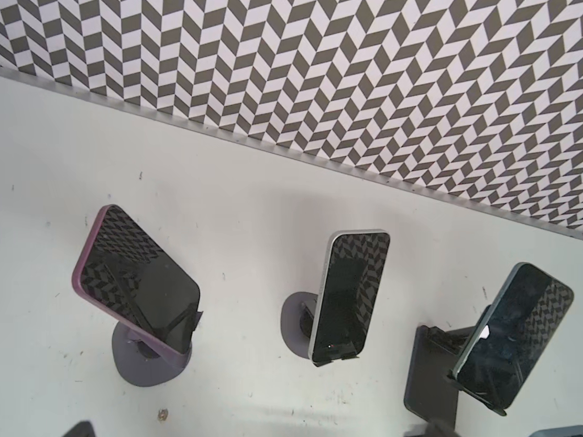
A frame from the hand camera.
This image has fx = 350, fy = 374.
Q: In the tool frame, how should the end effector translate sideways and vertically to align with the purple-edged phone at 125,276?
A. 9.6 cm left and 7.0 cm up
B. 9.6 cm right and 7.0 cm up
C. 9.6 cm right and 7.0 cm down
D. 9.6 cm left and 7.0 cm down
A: D
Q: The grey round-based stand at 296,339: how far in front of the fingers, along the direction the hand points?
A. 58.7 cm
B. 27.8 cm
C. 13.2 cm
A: B
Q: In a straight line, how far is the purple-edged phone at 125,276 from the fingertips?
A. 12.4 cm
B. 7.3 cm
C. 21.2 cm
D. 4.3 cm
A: C
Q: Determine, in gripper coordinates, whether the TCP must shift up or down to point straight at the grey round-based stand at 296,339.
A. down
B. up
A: A
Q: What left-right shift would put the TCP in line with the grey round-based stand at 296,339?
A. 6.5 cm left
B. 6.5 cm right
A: B
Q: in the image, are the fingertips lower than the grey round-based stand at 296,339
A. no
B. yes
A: B
